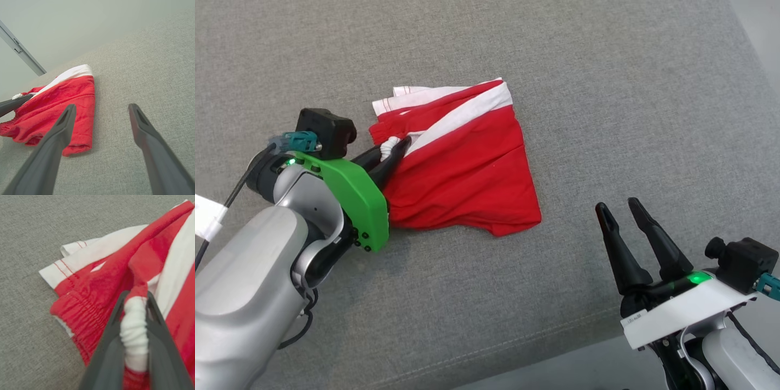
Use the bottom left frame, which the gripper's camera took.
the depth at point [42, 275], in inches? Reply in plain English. Point [42, 275] appears at a camera distance of 5.2 inches.
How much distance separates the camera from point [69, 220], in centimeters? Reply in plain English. In this image, the depth of point [69, 220] is roughly 17.4 centimeters.
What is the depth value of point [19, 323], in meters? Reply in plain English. Seen from the camera, point [19, 323] lies at a depth of 0.121 meters.
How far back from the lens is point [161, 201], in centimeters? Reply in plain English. Looking through the camera, point [161, 201] is about 21.2 centimeters away.
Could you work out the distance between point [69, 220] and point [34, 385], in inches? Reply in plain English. Measured in 3D, the distance from point [69, 220] to point [34, 385] is 5.1 inches.
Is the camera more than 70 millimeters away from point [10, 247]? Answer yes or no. Yes.
